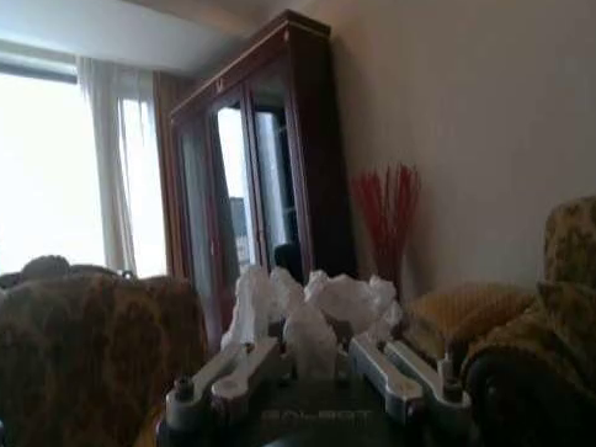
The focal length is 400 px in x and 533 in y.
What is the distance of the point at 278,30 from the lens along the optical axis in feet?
8.242

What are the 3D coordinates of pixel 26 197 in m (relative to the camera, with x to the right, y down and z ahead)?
(-2.128, -0.151, 3.043)

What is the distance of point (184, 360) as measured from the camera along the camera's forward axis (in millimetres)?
1491

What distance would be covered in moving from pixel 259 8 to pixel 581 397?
9.894ft

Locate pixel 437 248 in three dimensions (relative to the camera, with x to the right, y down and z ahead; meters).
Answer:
(0.790, 0.103, 2.300)

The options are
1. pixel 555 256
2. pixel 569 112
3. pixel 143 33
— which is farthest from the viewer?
pixel 143 33

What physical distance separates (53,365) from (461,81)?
6.937 feet

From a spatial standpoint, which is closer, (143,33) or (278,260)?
(278,260)

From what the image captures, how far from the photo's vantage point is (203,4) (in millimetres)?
2951

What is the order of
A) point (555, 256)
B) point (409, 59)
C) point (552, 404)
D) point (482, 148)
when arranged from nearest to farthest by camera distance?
point (552, 404) → point (555, 256) → point (482, 148) → point (409, 59)

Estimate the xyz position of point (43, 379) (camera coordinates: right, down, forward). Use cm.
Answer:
(-74.9, 34.5, 116.0)

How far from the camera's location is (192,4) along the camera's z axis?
9.442 ft

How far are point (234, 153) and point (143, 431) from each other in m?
1.990

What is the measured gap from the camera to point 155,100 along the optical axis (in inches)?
143.05

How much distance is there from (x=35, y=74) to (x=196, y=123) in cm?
135.6

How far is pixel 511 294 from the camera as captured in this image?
174.1 cm

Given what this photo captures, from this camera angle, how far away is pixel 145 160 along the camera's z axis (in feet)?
11.651

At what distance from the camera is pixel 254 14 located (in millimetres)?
3309

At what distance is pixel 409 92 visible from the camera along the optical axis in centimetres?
241.8

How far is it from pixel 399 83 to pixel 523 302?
1.226 meters

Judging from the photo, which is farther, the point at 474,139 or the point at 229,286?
the point at 229,286

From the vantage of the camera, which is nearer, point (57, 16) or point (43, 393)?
point (43, 393)

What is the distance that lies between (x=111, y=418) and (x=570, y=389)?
1342 millimetres
